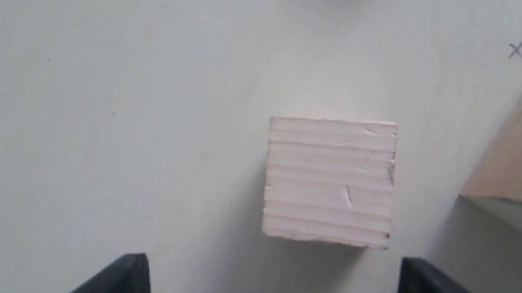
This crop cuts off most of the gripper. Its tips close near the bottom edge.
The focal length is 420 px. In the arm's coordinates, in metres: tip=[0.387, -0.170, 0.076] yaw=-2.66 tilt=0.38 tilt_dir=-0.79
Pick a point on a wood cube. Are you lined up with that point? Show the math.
Wood cube: at (329, 184)
Where the gripper would land: (298, 237)
Error right in the picture: about 0.015 m
Error up in the picture: about 0.028 m
Picture right, in the arm's axes = (cos(yaw), sin(yaw)) = (cos(-2.66), sin(-2.66)) = (-0.886, -0.463)
Picture up, in the arm's axes = (-sin(yaw), cos(yaw)) = (0.463, -0.886)
Move = error right * picture right + error up * picture up = 0.015 * (-0.886, -0.463) + 0.028 * (0.463, -0.886) = (0.000, -0.032) m
Goal = tip + move = (0.387, -0.170) + (0.000, -0.032) = (0.387, -0.202) m
Length of the move = sqrt(0.000^2 + (-0.032)^2) = 0.032 m
Lined up (within 0.02 m)? 0.032 >= 0.02, so no
